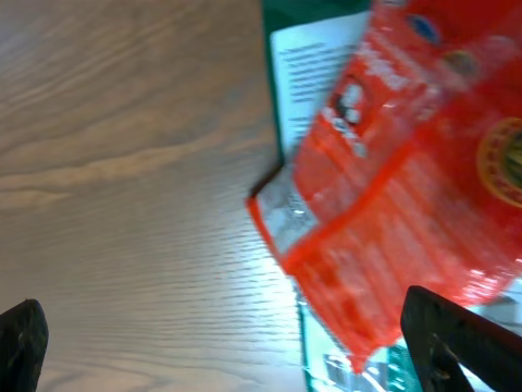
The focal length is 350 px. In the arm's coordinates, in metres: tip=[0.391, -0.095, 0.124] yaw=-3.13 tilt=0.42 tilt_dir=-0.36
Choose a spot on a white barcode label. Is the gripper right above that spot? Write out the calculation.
White barcode label: at (289, 221)
Spot straight below the gripper: (281, 224)
Offset right in the picture ≈ 0.003 m
Offset up in the picture ≈ 0.003 m
Picture right, in the arm's axes = (cos(yaw), sin(yaw)) = (cos(-3.13), sin(-3.13)) = (-1.000, -0.012)
Picture up, in the arm's axes = (-sin(yaw), cos(yaw)) = (0.012, -1.000)
Move = offset right · picture right + offset up · picture up = 0.003 · (-1.000, -0.012) + 0.003 · (0.012, -1.000) = (-0.003, -0.003) m
New position = tip + move = (0.391, -0.095) + (-0.003, -0.003) = (0.388, -0.098) m
Length of the move = √((-0.003)² + (-0.003)²) = 0.004 m
Lined up (within 0.02 m)? 0.004 < 0.02, so yes
